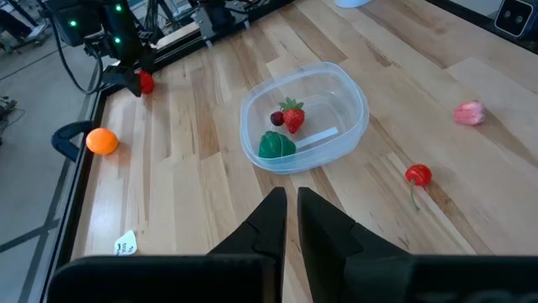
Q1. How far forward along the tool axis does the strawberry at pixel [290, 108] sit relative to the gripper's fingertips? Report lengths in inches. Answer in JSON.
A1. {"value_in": 12.4}

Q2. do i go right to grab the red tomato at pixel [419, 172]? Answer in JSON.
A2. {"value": true}

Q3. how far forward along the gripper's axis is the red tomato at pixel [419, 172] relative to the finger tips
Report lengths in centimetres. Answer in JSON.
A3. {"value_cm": 17.1}

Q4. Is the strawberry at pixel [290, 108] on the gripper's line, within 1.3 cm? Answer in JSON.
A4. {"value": false}

